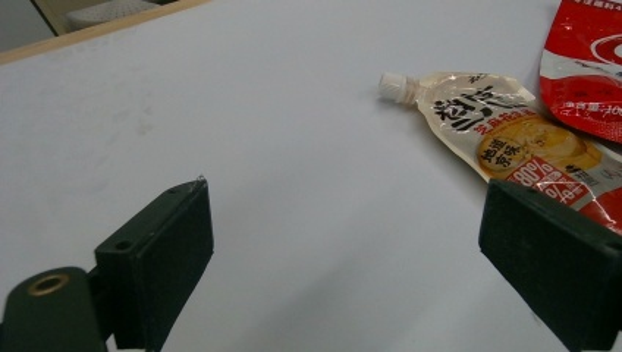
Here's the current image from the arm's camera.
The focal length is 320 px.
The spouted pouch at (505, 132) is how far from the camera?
Around 190 millimetres

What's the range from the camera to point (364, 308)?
Around 147 millimetres

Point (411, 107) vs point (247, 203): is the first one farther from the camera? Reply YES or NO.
YES

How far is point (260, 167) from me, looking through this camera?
Around 206 millimetres

